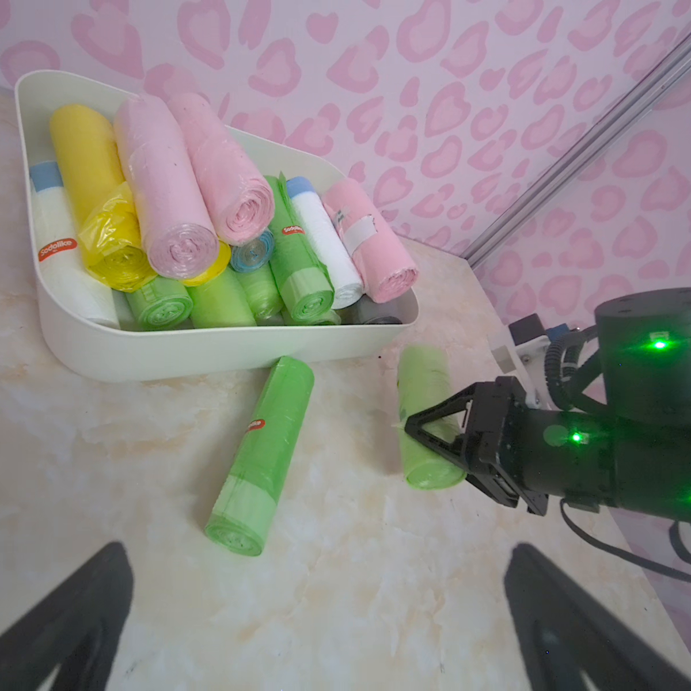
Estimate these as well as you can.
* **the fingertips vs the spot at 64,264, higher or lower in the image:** Lower
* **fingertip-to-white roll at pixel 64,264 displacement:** Left: 18 cm; up: 1 cm; forward: 20 cm
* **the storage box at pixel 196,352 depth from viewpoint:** 28 cm
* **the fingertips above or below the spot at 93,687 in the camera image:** Above
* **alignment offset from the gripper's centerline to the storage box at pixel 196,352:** Left: 9 cm; down: 4 cm
